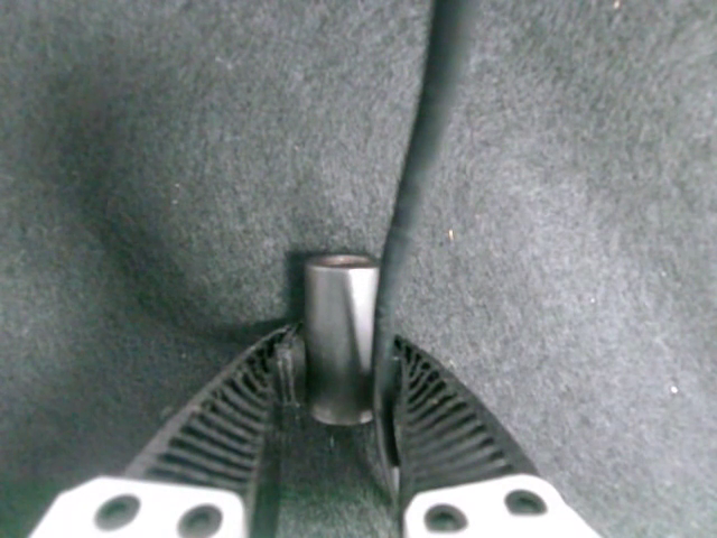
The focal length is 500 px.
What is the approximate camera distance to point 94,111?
128mm

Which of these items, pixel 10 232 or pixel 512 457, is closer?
pixel 512 457

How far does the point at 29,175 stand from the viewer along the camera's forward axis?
132 millimetres

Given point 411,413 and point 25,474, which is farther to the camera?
point 25,474

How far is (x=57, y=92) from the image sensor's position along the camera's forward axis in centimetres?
12.8

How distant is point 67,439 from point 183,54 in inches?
4.35

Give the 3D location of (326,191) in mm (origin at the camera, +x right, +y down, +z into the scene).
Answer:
(-12, -20, 128)

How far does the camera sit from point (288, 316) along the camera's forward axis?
134 millimetres

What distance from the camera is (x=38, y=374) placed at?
141 mm

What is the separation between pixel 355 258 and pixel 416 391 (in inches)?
1.54

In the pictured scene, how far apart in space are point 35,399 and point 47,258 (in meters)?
0.041

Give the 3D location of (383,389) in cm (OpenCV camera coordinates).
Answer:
(0.3, 2.8, 11.8)

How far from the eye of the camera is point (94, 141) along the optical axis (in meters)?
0.129

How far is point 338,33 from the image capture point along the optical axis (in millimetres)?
122

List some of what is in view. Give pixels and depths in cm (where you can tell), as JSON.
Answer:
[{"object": "black cable", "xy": [425, 168]}, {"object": "dark sleeve", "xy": [338, 325], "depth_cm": 11.4}]

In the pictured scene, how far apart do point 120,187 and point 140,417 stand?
6.3cm

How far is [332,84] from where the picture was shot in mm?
123
